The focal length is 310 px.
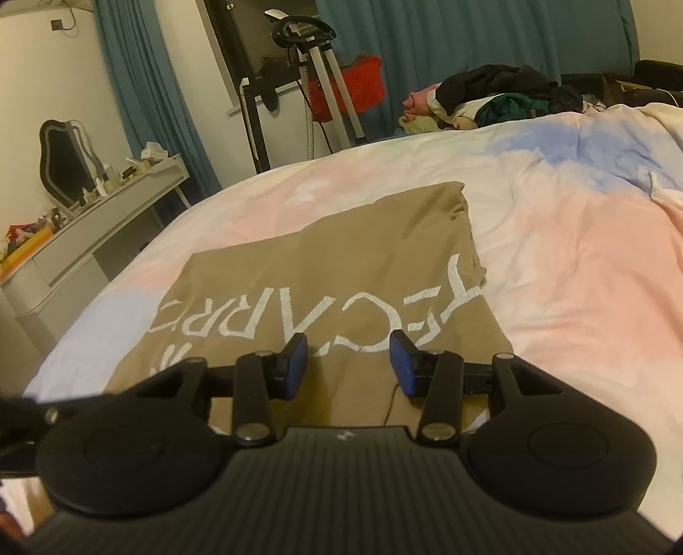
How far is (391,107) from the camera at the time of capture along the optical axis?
1355 mm

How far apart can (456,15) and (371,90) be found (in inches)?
25.55

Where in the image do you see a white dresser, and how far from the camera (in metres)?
(85,239), 0.915 metres

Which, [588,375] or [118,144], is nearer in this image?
[588,375]

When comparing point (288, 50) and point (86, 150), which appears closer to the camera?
point (288, 50)

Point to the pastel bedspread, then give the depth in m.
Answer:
(576, 239), 0.204 m

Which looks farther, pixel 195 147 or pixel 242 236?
pixel 195 147

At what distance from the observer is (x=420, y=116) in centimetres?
117.5

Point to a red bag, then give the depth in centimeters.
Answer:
[354, 85], 105.0 centimeters

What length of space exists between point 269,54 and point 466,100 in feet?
3.671

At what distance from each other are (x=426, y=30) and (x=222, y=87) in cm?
109.6

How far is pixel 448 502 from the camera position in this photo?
0.039 m

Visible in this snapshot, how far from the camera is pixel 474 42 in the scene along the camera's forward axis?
3.694 ft

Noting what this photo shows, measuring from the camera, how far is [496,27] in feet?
3.460

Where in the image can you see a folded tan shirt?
[325,273]

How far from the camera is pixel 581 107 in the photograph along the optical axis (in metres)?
0.844

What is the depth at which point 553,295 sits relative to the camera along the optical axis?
0.560ft

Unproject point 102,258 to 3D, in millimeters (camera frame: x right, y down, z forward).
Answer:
(-1238, -27, 1261)

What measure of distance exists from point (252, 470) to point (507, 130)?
1.701 ft

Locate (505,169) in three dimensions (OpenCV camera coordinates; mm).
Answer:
(188, -112, 334)

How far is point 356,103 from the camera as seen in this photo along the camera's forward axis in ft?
3.598
